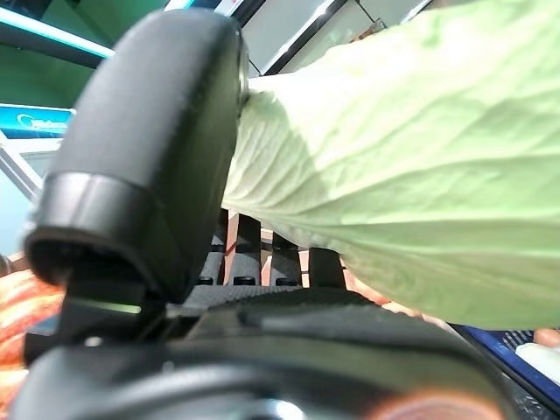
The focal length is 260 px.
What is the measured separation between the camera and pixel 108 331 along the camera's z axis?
0.049 metres

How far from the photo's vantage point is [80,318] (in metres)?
0.049

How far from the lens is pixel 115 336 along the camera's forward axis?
0.049 meters

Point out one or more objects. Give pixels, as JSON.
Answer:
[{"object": "leaves", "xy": [419, 176]}]
